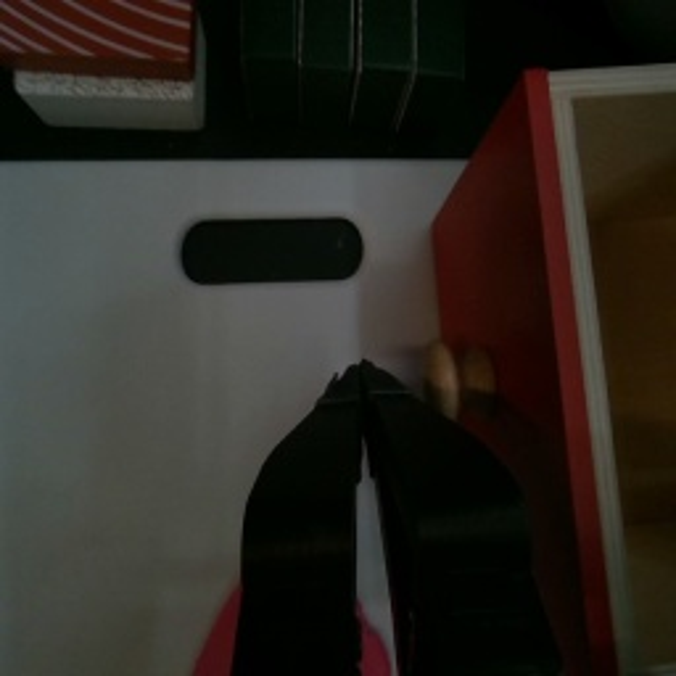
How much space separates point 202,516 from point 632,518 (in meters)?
0.20

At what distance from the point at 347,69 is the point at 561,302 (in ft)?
0.39

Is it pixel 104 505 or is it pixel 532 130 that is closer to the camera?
pixel 532 130

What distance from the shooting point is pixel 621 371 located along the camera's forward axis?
19.9 centimetres

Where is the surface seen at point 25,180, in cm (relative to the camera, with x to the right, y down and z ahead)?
(-14.3, -5.4, 18.8)

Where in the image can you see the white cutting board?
[159, 371]

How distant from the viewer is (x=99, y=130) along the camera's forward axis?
0.20 meters

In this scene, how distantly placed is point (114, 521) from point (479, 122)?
0.23 metres

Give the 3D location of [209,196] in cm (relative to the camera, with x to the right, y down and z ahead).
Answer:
(-6.0, -5.1, 19.6)

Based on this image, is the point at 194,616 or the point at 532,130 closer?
the point at 532,130

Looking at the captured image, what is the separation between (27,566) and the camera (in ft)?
0.57

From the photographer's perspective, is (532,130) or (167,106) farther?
(167,106)

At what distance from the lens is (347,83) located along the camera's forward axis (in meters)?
0.18

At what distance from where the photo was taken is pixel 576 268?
0.11 meters

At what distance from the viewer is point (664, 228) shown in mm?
204

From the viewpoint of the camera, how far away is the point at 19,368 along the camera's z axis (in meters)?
0.18

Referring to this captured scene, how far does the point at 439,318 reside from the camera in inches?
7.80

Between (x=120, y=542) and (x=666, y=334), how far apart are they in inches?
10.43
